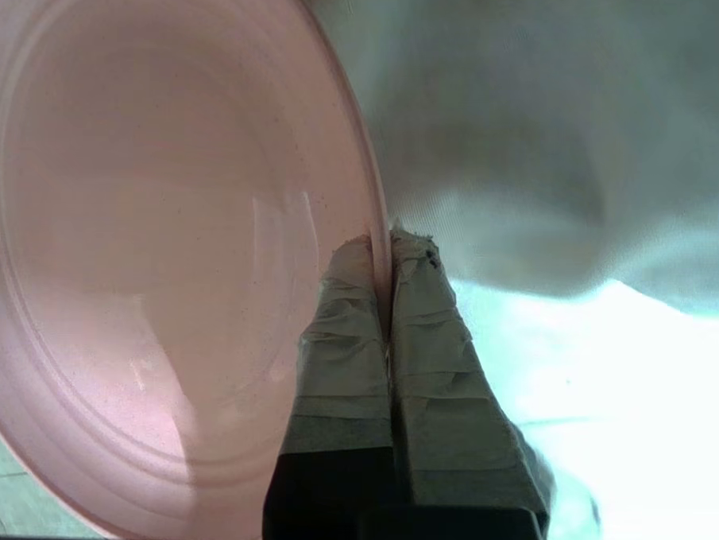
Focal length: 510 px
- What's the distance to the point at (696,472) from the camera position in cm? Just the number.
= 61.6
- Tell me the distance between the point at (707,339) and the point at (713,447). [cm] Just the number.
= 13.2
- distance the point at (686,298) and the point at (696,472)
[cm] Just the number.
= 21.6
- Estimate the distance between the camera and the point at (686,298). [cm] Just the number.
= 57.3
- How far does the point at (590,398) lie from the point of view of this shot in cm? Just the number.
= 63.4
- What's the z-distance of the point at (713,447) from the camera in cm? Just the number.
= 60.3
